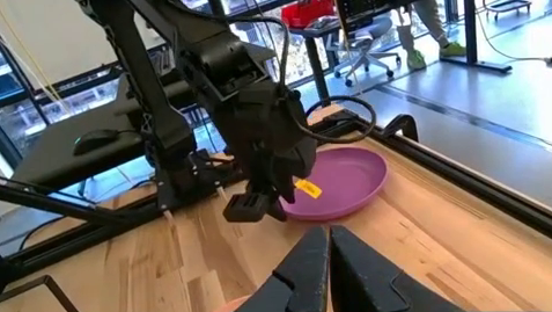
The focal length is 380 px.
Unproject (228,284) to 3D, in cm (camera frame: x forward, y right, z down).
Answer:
(49.7, -6.3, 17.3)

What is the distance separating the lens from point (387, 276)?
0.231 feet

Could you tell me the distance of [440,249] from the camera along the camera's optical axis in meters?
0.439

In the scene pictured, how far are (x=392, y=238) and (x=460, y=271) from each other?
0.320 feet

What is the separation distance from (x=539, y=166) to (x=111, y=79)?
2.856 meters

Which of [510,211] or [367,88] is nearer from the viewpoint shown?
[510,211]

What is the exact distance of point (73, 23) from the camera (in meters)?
2.715

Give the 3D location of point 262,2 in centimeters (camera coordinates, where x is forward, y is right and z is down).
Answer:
(335.8, -11.6, -132.8)

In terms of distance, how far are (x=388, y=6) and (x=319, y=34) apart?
18.59 inches

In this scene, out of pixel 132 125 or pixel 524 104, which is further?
pixel 524 104

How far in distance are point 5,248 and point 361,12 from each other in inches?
86.90

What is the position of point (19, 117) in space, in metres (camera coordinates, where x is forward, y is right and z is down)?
(3.140, -2.084, -0.305)

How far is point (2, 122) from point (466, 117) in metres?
3.552

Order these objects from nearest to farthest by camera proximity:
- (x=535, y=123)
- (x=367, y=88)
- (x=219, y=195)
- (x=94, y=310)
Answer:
1. (x=94, y=310)
2. (x=219, y=195)
3. (x=535, y=123)
4. (x=367, y=88)

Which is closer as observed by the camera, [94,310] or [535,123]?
[94,310]

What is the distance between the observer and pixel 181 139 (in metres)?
0.670

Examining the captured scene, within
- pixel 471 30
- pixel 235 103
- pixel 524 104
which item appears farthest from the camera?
pixel 471 30

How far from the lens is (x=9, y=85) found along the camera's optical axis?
300.3cm

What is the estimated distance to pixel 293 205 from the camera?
0.611 m

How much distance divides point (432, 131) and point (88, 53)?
2.485 m

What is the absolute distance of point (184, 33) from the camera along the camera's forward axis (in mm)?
427

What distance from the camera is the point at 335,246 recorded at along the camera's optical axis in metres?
0.088

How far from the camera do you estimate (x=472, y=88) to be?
9.315 feet
